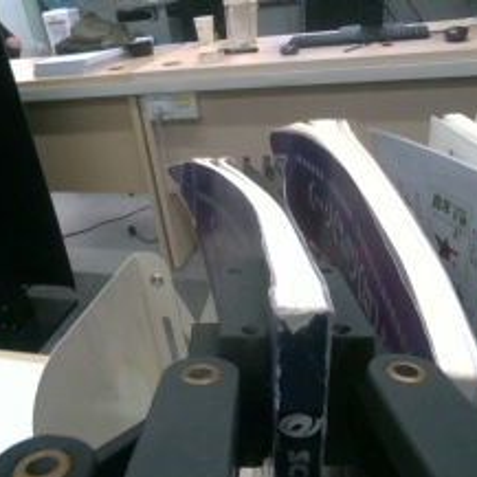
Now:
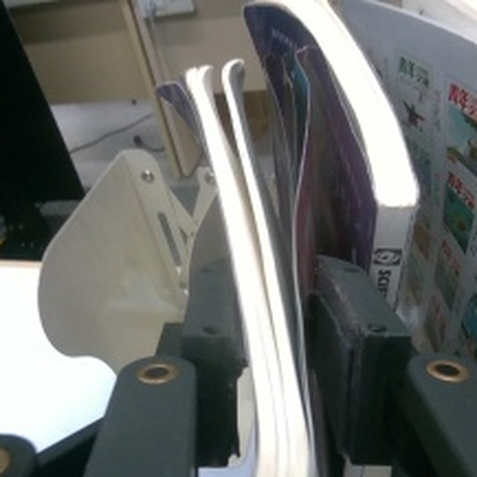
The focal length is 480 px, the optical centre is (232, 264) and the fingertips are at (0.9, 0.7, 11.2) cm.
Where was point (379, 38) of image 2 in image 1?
[410, 173]
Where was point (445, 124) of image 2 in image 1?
out of view
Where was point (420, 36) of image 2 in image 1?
[459, 177]
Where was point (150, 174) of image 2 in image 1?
[159, 278]
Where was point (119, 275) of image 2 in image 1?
[114, 376]
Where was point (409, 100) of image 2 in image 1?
[442, 234]
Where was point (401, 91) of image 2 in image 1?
[433, 225]
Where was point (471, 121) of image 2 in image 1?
out of view
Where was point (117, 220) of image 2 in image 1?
[121, 321]
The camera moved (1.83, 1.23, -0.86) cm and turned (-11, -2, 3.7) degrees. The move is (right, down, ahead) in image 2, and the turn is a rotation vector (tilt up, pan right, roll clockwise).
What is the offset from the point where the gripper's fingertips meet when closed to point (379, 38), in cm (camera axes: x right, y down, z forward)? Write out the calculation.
In image 1: (410, 173)
Lens distortion: small
With the camera's turn undone = (410, 173) rotated by (11, 2, -3.7) degrees = (431, 58)
Disparity in x = 431 - 379 = 52 px
Pixels from centre = 431 - 232 = 199 px
Depth = (focal length * move right - pixels from centre * move ahead) / disparity = (480 * 1.83 - 199 * (-0.86)) / 52 = (878.4 - (-171.14)) / 52 = 1049.54 / 52 = 20.2 cm
Right of the camera = (x - centre x) * depth / focal length = (379 - 232) * 20.2 / 480 = 6.2 cm
Down from the camera = (y - centre y) * depth / focal length = (38 - 264) * 20.2 / 480 = -9.5 cm
Offset = (right, down, depth) - fingertips = (6.2, -9.5, 20.2) - (0.9, 0.7, 11.2) = (5.3, -10.2, 9.0) cm
Between the fingers? no
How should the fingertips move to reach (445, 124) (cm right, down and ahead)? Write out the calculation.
In image 1: out of view, so can't triangulate
Depth: about 17.7 cm
Right of the camera = (x - centre x) * depth / focal length = (445 - 232) * 17.7 / 480 = 7.9 cm
Down from the camera = (y - centre y) * depth / focal length = (124 - 264) * 17.7 / 480 = -5.2 cm
Offset = (right, down, depth) - fingertips = (7.9, -5.2, 17.7) - (0.9, 0.7, 11.2) = (7.0, -5.9, 6.5) cm
Between the fingers? no
